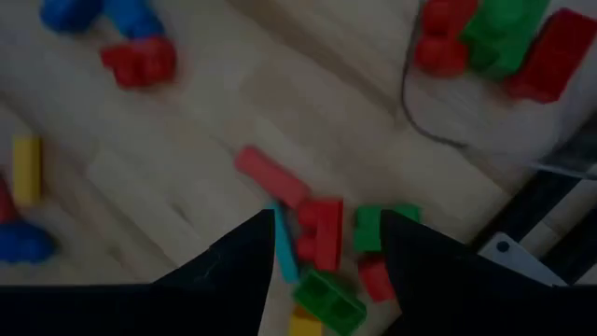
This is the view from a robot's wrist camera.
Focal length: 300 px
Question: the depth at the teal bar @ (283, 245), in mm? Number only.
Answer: 286

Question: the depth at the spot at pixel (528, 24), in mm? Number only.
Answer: 236

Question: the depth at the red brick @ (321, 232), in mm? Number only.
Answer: 272

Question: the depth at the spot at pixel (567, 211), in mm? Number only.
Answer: 268

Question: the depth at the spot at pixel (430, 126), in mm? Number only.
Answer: 284

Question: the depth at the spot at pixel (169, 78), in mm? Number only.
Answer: 315

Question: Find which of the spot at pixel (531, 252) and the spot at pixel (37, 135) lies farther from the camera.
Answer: spot at pixel (37, 135)

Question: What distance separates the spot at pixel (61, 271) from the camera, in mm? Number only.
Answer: 351

